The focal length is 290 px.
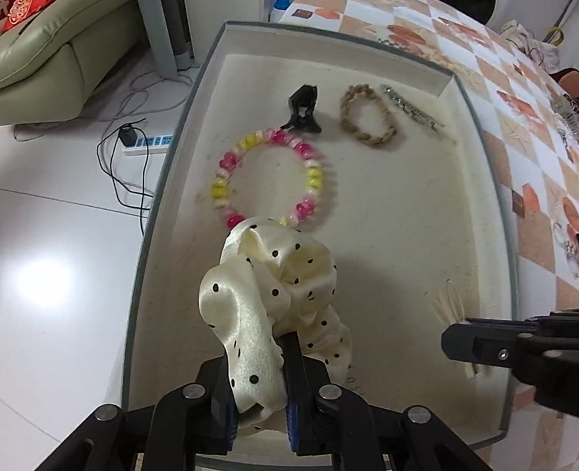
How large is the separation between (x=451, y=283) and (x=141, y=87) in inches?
46.46

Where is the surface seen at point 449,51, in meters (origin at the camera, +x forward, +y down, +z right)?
(0.286, -0.253, 0.219)

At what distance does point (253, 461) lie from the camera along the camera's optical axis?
0.096m

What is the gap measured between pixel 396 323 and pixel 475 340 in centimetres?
4.9

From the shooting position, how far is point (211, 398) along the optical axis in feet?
0.232

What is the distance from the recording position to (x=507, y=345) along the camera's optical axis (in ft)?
0.317

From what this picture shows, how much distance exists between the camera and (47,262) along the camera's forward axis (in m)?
0.659

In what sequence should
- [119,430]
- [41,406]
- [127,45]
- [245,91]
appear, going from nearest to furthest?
1. [119,430]
2. [245,91]
3. [41,406]
4. [127,45]

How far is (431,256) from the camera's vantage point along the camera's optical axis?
0.169 meters

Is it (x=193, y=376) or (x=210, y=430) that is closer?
(x=210, y=430)

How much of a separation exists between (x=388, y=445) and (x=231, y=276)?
2.84 inches

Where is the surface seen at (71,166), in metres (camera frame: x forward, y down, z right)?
(0.771, -0.264, -0.750)

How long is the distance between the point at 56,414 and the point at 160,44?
1.250m

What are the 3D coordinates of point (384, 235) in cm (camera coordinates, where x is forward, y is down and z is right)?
(16.9, -0.1, 5.8)

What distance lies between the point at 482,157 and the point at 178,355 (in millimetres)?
242

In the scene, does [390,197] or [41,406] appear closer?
[390,197]

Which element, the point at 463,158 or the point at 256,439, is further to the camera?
the point at 463,158

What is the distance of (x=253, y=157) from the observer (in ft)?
0.573

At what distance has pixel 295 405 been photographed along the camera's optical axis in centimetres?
7.1

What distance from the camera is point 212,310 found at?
0.091 meters

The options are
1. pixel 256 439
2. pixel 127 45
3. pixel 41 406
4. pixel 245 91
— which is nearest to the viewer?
pixel 256 439

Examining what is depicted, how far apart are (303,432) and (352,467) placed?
0.019 metres

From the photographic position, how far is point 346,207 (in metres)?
0.171
